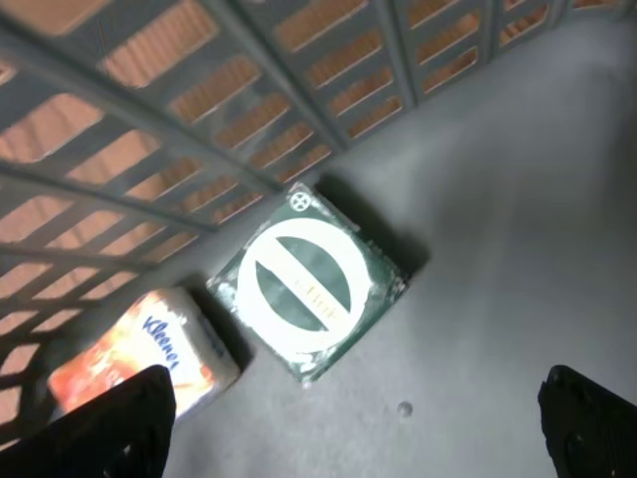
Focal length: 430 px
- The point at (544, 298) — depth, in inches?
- The point at (544, 298) sits about 7.0 in away.
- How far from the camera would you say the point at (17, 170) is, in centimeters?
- I'd say 11.7 cm.
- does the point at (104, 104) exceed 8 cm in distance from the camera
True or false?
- true
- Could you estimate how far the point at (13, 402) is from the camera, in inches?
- Estimated at 8.9 in.
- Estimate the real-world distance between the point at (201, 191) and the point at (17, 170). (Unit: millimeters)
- approx 61 mm
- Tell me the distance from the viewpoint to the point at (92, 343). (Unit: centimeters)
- About 22.9 cm.
